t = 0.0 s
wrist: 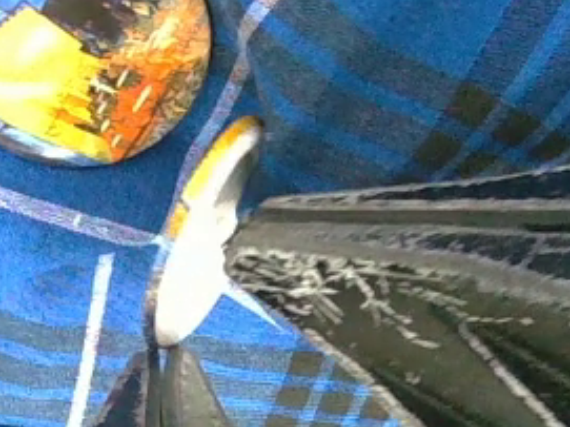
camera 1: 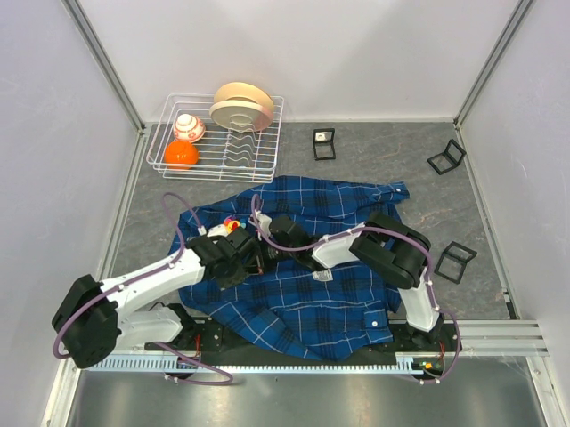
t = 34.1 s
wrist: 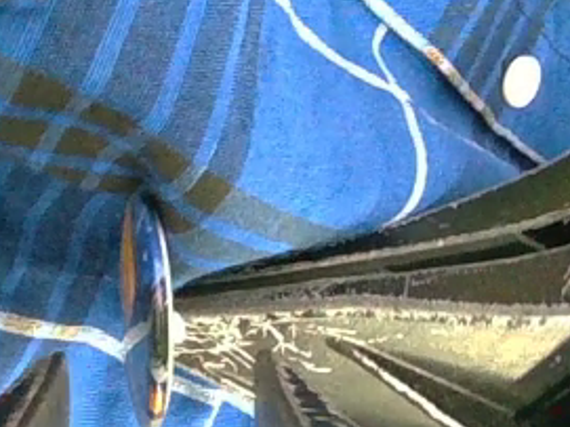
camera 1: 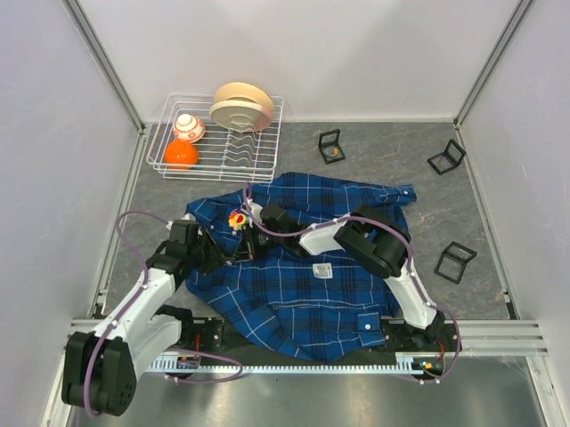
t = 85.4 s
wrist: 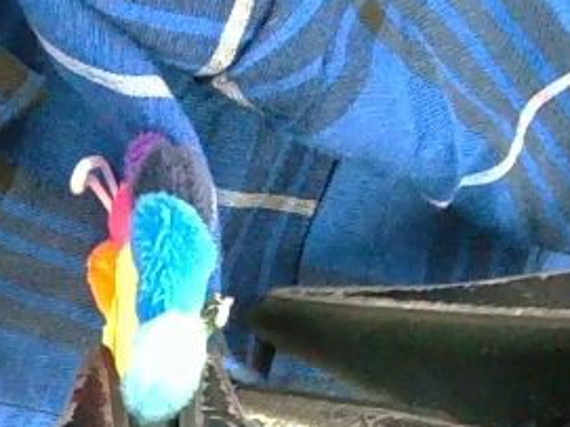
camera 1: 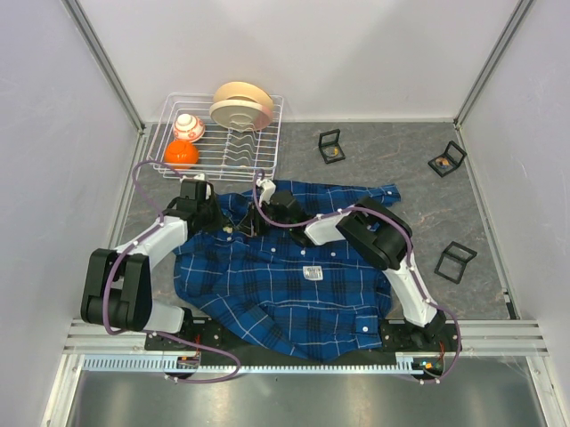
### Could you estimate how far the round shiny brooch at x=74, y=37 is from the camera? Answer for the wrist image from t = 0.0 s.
Approximately 13.0 centimetres.

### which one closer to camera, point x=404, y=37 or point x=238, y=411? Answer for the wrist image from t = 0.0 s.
That's point x=404, y=37.

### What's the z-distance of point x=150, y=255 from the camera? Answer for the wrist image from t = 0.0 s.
Around 15.3 centimetres.

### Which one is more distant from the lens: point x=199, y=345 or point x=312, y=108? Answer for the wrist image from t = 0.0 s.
I think point x=199, y=345.

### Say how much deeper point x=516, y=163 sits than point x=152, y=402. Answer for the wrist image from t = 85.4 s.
About 7.4 centimetres further away.

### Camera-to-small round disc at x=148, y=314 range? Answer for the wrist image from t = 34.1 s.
It's 14.1 centimetres away.

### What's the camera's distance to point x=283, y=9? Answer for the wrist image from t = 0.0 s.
13.8 centimetres, roughly.

